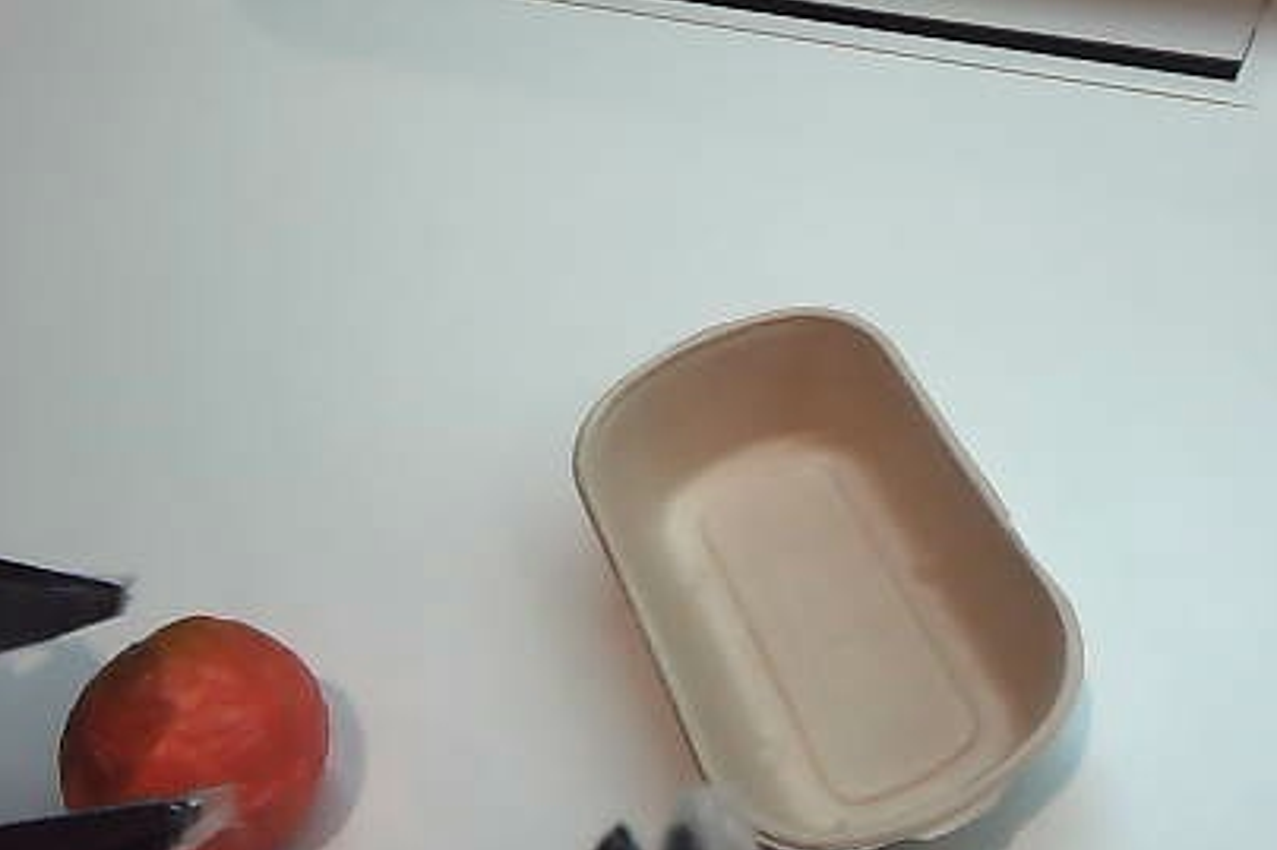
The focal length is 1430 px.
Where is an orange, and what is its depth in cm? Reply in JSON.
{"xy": [203, 703], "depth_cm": 40.7}
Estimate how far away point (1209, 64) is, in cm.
62.6
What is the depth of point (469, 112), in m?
0.693
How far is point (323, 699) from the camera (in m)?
0.442
